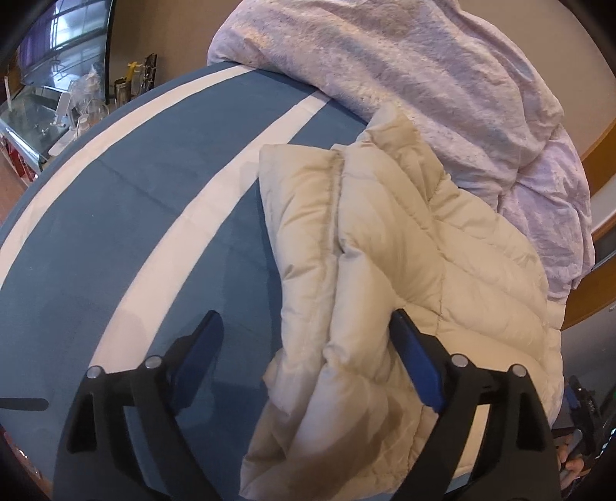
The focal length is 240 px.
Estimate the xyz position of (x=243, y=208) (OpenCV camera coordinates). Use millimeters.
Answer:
(-43, -30, 159)

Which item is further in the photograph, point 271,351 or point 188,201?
point 188,201

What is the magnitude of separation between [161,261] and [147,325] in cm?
3.8

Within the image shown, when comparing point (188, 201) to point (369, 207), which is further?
point (188, 201)

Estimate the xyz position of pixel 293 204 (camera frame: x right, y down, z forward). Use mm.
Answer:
(-7, -24, 122)

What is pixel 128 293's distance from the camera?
0.10 meters

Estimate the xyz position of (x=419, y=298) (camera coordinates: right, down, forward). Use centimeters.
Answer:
(7.4, 3.0, 14.2)

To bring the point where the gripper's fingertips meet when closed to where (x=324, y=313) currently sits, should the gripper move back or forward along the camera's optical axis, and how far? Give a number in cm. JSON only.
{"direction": "back", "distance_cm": 3.0}

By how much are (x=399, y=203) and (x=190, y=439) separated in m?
0.18

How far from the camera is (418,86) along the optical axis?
0.875ft

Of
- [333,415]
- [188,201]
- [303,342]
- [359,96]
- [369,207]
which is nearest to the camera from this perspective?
[333,415]

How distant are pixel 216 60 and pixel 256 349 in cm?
41.9

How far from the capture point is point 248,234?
0.15m

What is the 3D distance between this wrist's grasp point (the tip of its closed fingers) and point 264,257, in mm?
44

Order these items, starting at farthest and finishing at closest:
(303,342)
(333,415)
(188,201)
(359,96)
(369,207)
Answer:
(359,96) > (188,201) > (369,207) > (303,342) > (333,415)

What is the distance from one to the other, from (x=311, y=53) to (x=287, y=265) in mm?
325

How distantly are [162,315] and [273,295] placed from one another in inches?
2.57

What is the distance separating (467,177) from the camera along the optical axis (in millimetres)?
339

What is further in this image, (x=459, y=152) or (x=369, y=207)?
(x=459, y=152)

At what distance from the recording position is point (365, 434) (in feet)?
0.26

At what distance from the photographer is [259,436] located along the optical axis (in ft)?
0.31

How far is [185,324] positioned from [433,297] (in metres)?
0.16

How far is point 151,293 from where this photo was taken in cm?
10.7

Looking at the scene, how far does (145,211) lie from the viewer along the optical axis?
0.413ft

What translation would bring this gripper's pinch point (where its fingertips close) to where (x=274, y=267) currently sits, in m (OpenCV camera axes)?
(-0.020, -0.025, 0.017)

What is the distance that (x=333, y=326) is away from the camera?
3.71 inches

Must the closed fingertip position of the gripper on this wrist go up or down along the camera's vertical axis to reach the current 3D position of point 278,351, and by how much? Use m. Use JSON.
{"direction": "down", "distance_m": 0.019}
